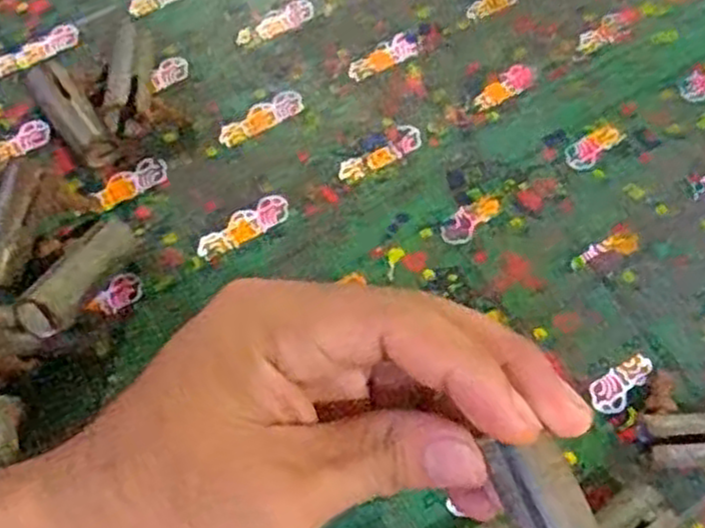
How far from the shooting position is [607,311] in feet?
1.140

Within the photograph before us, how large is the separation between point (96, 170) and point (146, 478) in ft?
0.706

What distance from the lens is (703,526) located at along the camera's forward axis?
300mm

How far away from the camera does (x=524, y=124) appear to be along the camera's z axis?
1.293 ft

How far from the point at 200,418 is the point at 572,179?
0.246 meters

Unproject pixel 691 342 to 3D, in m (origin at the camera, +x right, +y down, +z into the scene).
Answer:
(0.153, 0.035, 0.338)

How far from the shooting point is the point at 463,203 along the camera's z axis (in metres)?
0.374

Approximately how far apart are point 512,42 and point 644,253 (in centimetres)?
14.1

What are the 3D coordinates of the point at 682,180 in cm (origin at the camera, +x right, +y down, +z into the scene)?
(16.5, -4.2, 37.9)

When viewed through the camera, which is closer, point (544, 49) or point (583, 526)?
point (583, 526)

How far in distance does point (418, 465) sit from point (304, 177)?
0.654 feet

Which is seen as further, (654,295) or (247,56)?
(247,56)

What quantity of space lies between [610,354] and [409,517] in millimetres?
116

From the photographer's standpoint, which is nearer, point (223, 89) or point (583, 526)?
point (583, 526)

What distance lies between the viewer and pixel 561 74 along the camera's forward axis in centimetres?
41.1

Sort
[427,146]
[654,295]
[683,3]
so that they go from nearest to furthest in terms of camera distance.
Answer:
[654,295]
[427,146]
[683,3]

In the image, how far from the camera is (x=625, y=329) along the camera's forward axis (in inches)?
13.50

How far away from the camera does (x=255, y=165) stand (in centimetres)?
38.4

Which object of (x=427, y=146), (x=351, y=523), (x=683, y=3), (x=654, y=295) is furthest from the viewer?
(x=683, y=3)

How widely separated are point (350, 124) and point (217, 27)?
10.0cm

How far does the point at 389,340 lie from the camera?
0.640ft

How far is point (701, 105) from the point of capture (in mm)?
401

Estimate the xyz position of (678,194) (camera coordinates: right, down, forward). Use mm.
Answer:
(162, -35, 375)
